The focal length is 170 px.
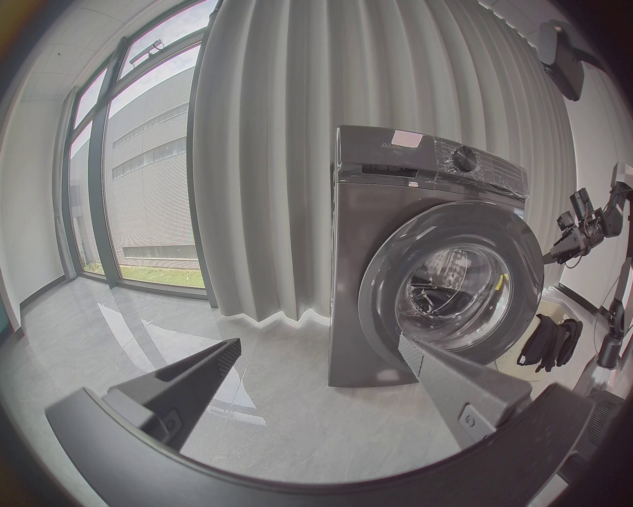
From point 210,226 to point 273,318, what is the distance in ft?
2.043

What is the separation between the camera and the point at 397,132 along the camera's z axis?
291 millimetres

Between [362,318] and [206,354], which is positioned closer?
[206,354]

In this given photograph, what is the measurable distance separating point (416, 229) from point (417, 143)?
0.186 m

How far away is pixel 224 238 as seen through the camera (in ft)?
2.682

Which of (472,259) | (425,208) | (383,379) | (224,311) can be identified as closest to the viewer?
(425,208)

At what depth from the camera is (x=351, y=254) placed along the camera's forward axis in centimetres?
38.4

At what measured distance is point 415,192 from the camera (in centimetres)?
32.3

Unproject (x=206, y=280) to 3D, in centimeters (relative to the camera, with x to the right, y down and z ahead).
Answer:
(-69.3, 16.9, 96.7)

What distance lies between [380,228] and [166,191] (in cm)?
141.8

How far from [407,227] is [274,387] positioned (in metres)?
0.728

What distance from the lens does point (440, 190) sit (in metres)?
0.313

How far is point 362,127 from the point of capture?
29.7 cm

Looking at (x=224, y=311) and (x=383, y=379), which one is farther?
(x=224, y=311)

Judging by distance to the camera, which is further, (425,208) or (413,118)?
(413,118)

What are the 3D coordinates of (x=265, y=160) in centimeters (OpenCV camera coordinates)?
(-23.3, -42.3, 71.0)

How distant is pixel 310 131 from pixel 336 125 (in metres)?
0.115

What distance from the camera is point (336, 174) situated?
1.107ft

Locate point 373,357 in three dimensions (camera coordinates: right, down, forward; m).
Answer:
(0.182, 0.331, 0.480)

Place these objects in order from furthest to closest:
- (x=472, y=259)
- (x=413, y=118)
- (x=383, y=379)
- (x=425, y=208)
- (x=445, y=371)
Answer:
1. (x=413, y=118)
2. (x=383, y=379)
3. (x=472, y=259)
4. (x=425, y=208)
5. (x=445, y=371)

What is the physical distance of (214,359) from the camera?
0.235 feet

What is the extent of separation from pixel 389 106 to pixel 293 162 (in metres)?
0.551

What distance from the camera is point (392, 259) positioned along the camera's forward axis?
34.5 cm
